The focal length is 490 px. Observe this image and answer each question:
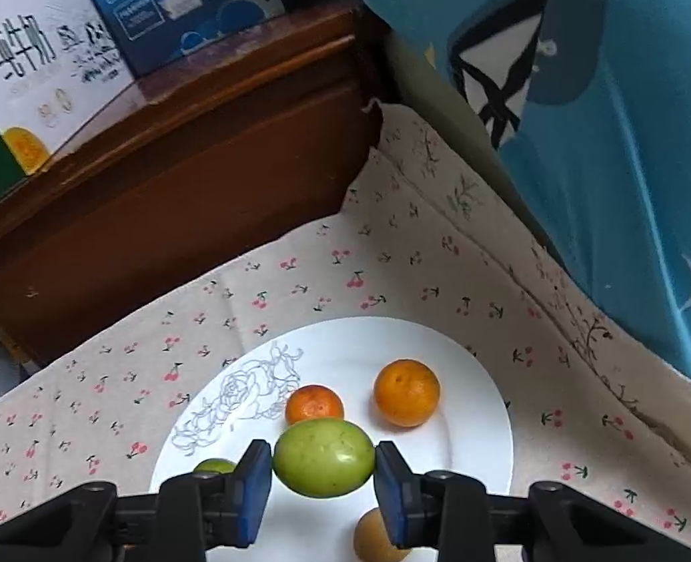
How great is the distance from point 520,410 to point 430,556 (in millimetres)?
88

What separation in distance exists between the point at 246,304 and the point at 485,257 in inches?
7.55

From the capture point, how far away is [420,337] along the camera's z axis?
28.2 centimetres

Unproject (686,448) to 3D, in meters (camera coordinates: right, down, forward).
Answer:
(0.139, 0.063, 0.157)

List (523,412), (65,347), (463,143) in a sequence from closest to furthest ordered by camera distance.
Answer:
(523,412) < (463,143) < (65,347)

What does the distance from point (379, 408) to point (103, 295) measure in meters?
0.326

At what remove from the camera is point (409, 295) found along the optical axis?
332 mm

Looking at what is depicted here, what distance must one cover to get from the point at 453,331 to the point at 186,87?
0.257 meters

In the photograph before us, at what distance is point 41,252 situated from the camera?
0.402 m

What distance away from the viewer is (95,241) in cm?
41.0

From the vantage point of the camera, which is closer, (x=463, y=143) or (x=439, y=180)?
(x=463, y=143)

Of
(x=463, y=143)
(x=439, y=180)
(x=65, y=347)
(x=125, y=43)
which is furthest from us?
(x=125, y=43)

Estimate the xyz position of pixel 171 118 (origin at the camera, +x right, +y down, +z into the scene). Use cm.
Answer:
(-13.2, -12.8, 35.2)

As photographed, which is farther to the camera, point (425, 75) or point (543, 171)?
point (425, 75)

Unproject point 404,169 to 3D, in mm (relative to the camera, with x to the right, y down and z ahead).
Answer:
(43, -81, 354)

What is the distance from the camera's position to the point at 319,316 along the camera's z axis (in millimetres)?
346

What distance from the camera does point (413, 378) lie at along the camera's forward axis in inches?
9.36

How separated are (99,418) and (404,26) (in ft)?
1.157

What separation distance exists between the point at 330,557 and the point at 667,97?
22.4 centimetres

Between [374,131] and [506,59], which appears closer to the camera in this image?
[506,59]

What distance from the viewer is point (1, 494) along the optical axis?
0.314 metres

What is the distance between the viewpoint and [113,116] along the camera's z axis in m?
0.389

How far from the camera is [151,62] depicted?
567 millimetres
